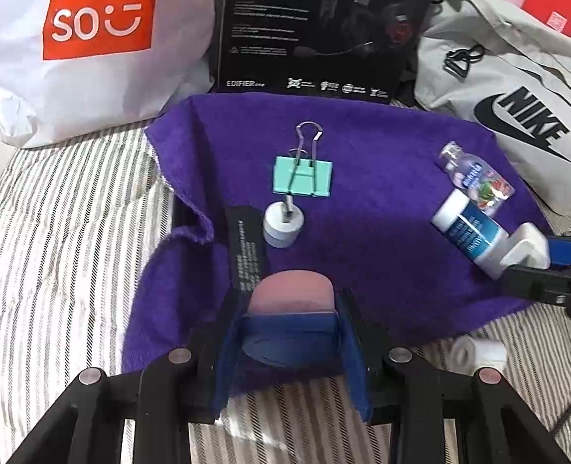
Quick one: how much further out is pixel <370, 103> than pixel <272, 234>?
7.6 cm.
Which is the more faraway one, pixel <92, 315> or pixel <166, 97>?
Pixel <166, 97>.
How far away from the viewer does pixel <471, 17> sit?
21.6 cm.
Need depth of pixel <183, 388> from the camera.
7.0 cm.
how far apart pixel <166, 97> and pixel <471, 17>
31.9 cm.
Camera distance of pixel <491, 243>?
19.1 cm.
